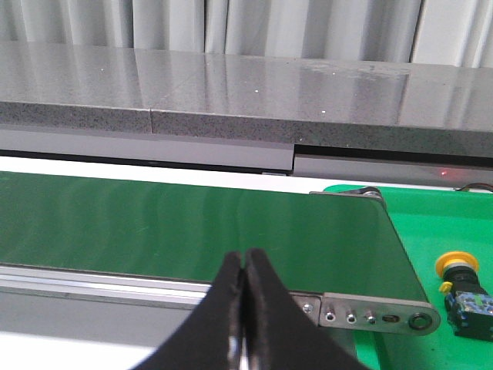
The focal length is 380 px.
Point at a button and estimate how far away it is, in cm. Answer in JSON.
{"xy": [463, 291], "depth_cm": 31.4}
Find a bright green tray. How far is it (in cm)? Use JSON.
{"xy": [432, 224], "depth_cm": 44.5}
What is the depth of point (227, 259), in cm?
10.6
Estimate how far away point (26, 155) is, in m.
0.586
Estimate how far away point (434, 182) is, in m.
0.535
